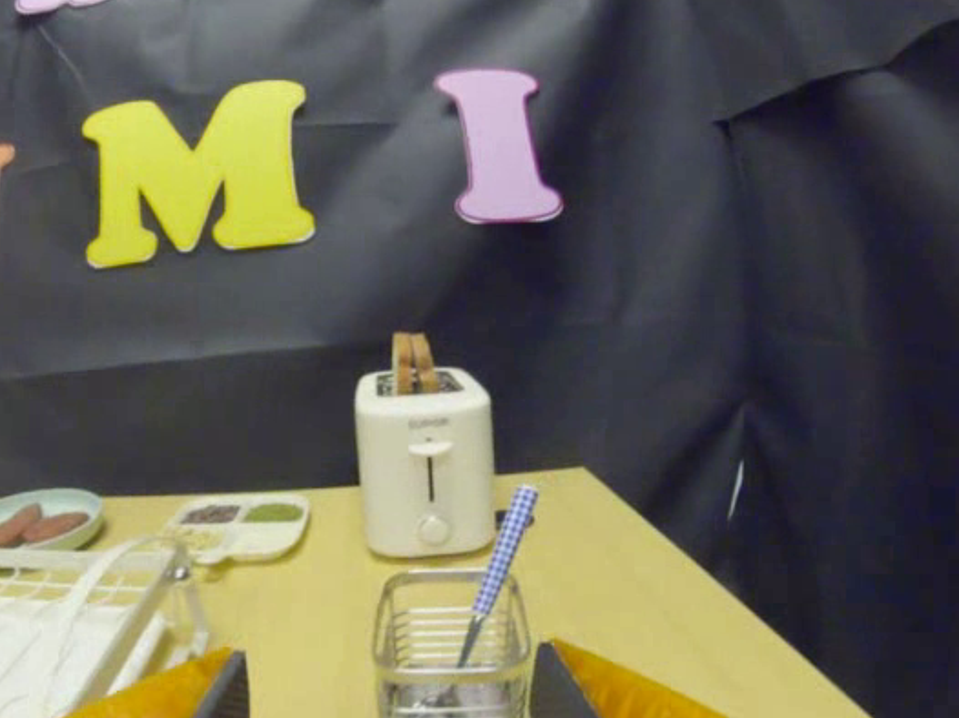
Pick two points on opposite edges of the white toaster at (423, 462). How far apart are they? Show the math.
Actual size ≈ 11.7 cm
Endpoints: (360, 467), (493, 458)
Size in the image = √((493 - 360)² + (467 - 458)²) = 133 px
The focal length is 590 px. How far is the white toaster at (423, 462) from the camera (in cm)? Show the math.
Depth = focal length · actual size / size in the image = 590 · 11.7 / 133 = 51.9 cm
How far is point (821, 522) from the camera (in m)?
0.657
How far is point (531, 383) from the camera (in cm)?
84.7
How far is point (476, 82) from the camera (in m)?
0.732
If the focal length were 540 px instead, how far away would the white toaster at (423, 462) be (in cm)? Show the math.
Depth = focal length · actual size / size in the image = 540 · 11.7 / 133 = 47.5 cm
